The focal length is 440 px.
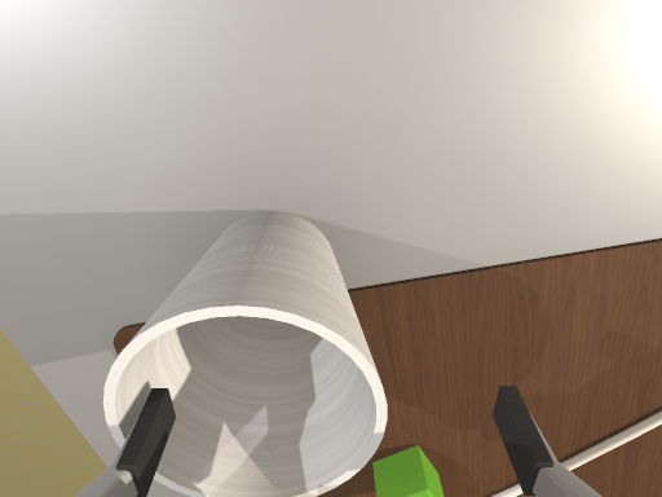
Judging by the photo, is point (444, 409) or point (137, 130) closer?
point (137, 130)

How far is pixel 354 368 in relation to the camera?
0.484 ft

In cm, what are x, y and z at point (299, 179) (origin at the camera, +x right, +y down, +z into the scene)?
(-1.3, -2.8, 18.1)

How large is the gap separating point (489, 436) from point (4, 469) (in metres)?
2.057

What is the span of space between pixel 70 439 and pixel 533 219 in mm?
1874

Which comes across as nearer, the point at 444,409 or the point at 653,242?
the point at 653,242

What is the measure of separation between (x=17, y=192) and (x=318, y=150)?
124mm

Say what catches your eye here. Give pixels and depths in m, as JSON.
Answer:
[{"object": "cube", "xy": [406, 475], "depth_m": 0.240}, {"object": "cup", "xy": [256, 372], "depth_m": 0.178}]

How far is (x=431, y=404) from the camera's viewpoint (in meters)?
0.239

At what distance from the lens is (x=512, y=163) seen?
18.0 centimetres

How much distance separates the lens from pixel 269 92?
0.541 ft

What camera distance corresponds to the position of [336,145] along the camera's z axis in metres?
0.175

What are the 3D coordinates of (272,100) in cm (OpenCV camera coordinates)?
(-2.2, -5.6, 16.6)

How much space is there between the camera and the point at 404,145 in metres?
0.175

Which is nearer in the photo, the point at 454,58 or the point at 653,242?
the point at 454,58

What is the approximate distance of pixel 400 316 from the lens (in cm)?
21.1

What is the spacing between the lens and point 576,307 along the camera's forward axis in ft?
0.693

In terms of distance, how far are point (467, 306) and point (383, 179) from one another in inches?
2.97
